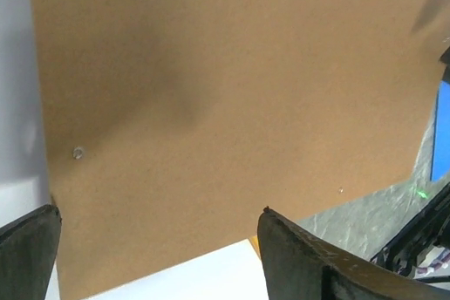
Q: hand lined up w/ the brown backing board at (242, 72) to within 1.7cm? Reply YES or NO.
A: NO
